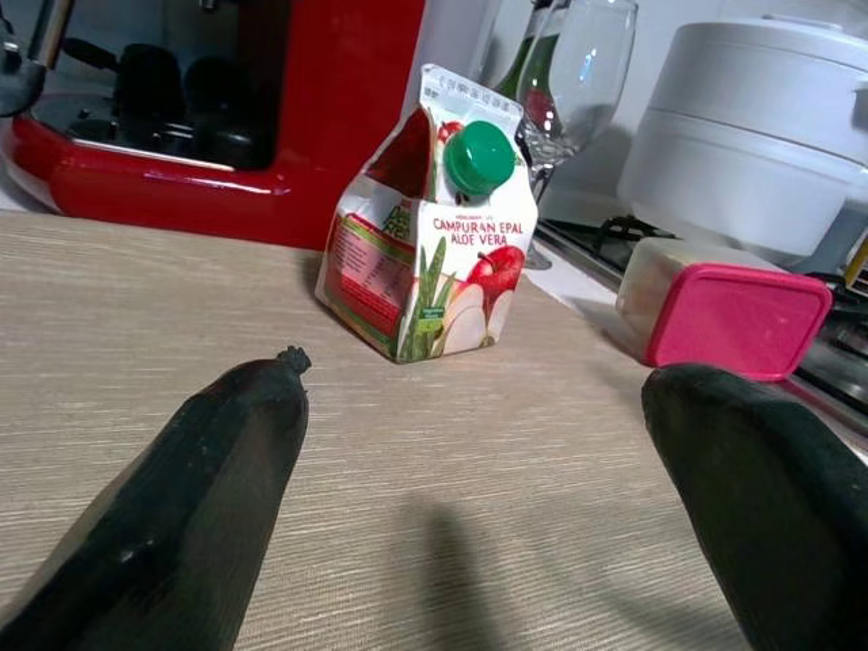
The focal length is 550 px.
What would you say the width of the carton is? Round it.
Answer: 9 cm
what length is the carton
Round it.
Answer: 12 cm
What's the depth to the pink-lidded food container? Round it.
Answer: 29 cm
